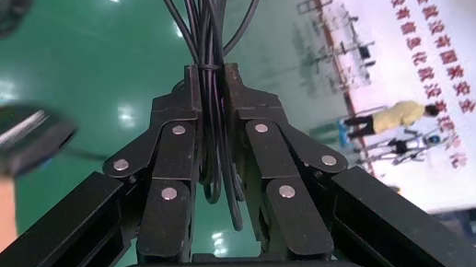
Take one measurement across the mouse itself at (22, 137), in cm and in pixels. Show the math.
Real span ≈ 10.3 cm
Opposite edges: (6, 104), (37, 167)
Span in pixels = √((37 - 6)² + (167 - 104)²) = 70 px
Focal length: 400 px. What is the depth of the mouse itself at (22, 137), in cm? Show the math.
Depth = focal length × real span / span in pixels = 400 × 10.3 / 70 = 58.9 cm
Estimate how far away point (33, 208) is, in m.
0.599
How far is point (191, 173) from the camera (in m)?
0.096
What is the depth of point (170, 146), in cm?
10.6
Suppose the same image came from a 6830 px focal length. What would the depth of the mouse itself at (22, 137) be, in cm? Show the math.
Depth = focal length × real span / span in pixels = 6830 × 10.3 / 70 = 1005.0 cm
